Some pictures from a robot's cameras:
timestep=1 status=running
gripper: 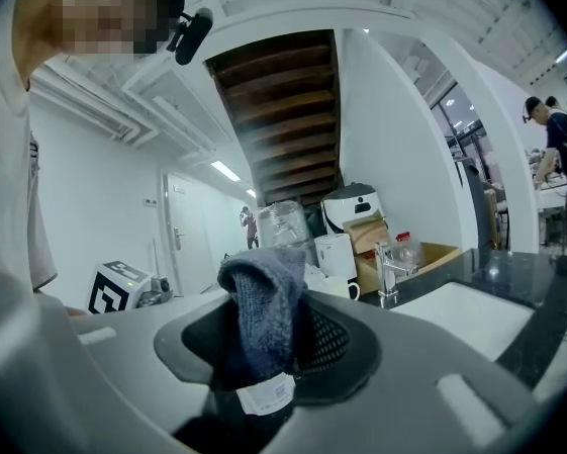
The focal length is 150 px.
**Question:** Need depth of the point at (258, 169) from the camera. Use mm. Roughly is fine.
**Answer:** about 2067 mm

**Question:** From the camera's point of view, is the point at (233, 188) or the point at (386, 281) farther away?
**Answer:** the point at (233, 188)

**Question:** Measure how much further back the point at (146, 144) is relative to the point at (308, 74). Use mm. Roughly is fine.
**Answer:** about 354 mm

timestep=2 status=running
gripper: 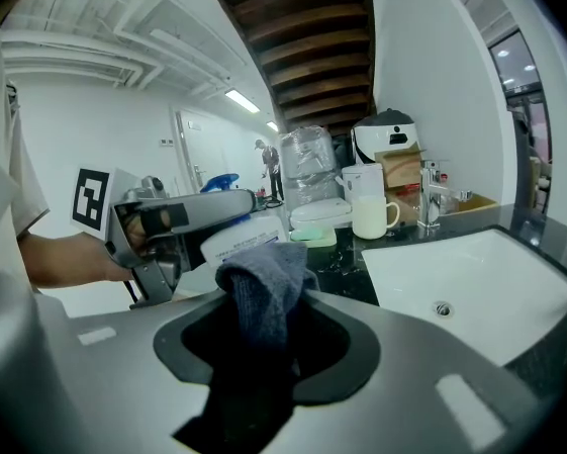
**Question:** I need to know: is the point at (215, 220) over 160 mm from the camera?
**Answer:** no

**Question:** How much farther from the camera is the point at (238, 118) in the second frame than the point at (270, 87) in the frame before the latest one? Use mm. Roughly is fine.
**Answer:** 1771 mm

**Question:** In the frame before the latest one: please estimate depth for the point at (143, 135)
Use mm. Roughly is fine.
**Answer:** about 1199 mm

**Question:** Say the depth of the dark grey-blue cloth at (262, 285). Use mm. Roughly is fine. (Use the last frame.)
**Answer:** about 74 mm

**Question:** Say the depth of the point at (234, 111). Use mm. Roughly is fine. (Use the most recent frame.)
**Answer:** about 2832 mm

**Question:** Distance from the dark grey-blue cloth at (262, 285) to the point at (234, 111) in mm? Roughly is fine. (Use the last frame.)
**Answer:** about 3983 mm

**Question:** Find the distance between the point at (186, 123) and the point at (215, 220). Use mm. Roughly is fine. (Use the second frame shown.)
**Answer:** about 2500 mm

